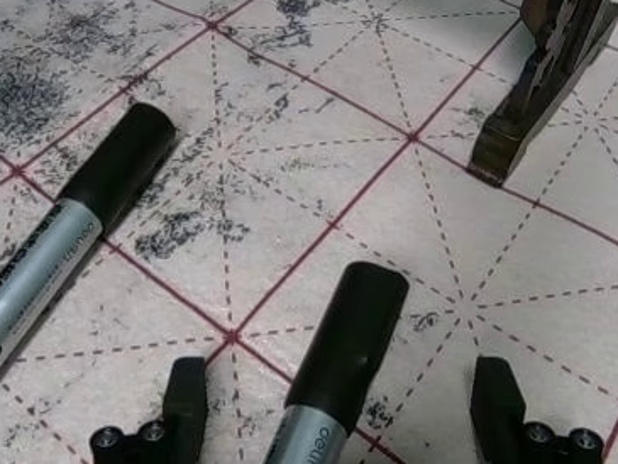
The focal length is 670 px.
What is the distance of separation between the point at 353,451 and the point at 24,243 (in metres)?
0.111

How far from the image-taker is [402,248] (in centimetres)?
21.6

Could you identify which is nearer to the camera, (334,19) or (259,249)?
(259,249)

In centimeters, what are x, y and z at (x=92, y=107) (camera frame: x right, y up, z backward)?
(-8.2, 4.7, -24.8)

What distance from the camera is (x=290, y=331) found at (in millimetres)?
198

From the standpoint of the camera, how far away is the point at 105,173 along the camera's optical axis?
21.2 cm

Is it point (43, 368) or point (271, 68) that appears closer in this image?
point (43, 368)

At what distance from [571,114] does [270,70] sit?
118 mm

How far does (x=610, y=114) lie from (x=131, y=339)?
0.629 ft

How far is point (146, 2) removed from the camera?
287 mm

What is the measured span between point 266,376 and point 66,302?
6.5 cm

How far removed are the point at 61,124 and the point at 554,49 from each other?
0.174m

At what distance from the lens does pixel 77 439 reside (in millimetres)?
180

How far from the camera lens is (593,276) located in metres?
0.210

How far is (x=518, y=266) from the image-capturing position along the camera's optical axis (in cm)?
21.2

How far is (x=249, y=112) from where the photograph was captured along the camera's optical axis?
0.816 ft

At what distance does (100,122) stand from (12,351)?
0.092 metres

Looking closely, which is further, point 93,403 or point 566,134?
point 566,134

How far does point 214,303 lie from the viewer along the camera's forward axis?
20.3cm

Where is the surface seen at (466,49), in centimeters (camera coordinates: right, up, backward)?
(6.6, 7.6, -27.3)

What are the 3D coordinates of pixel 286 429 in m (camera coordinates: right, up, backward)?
(-0.005, -0.048, -0.169)
